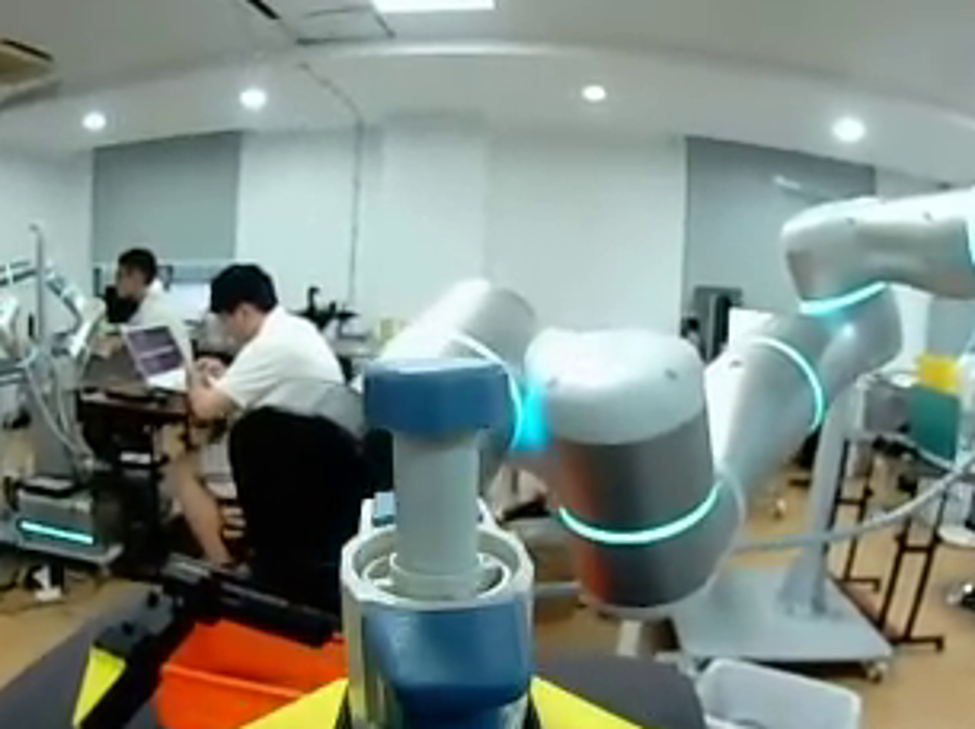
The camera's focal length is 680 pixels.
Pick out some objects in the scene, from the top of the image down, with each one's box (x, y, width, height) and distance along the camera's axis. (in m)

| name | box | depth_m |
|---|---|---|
| laptop | [121, 326, 68, 67] | 2.598 |
| black office chair | [227, 406, 141, 205] | 0.256 |

